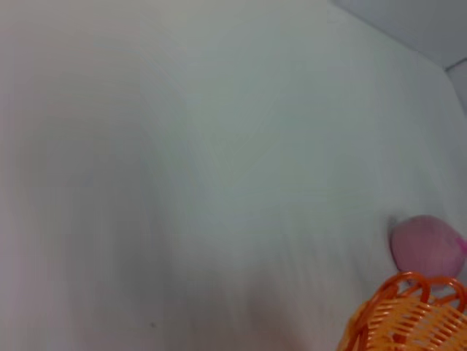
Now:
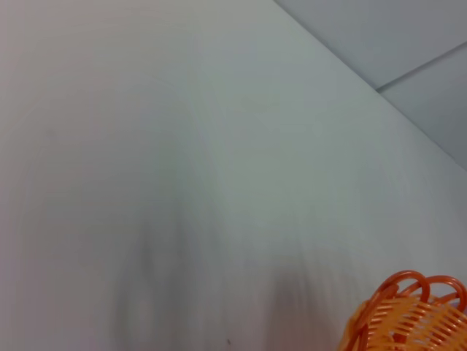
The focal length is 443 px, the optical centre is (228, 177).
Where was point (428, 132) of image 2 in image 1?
[386, 32]
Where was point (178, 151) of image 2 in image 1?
[69, 137]
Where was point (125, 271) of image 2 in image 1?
[14, 290]
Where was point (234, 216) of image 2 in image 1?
[148, 192]
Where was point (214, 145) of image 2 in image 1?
[116, 119]
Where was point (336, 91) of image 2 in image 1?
[271, 12]
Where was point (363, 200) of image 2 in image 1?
[306, 131]
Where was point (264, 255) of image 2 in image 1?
[188, 224]
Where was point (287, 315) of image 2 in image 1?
[219, 278]
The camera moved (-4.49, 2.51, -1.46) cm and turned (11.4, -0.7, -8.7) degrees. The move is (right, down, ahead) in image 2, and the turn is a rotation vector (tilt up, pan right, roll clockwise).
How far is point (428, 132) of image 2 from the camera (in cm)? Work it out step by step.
Same point in image 1: (386, 32)
Lens distortion: small
With the camera's turn undone = (386, 32) rotated by (-11.4, 0.7, 8.7) degrees = (399, 149)
Parallax in x = 399 - 428 = -29 px
Pixels from centre = 399 - 228 = 171 px
Depth = (focal length * move right - pixels from centre * move ahead) / parallax = (443 * (-4.49) - 171 * (-1.46)) / (-29) = (-1989.07 - (-249.66)) / (-29) = -1739.41 / (-29) = 60.0 cm
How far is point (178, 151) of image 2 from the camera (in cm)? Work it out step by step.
Same point in image 1: (69, 137)
Lens distortion: small
With the camera's turn undone = (69, 137) rotated by (-11.4, 0.7, 8.7) degrees = (77, 202)
Parallax in x = 77 - 178 = -101 px
Pixels from centre = 77 - 228 = -151 px
Depth = (focal length * move right - pixels from centre * move ahead) / parallax = (443 * (-4.49) - (-151) * (-1.46)) / (-101) = (-1989.07 - 220.46) / (-101) = -2209.53 / (-101) = 21.9 cm
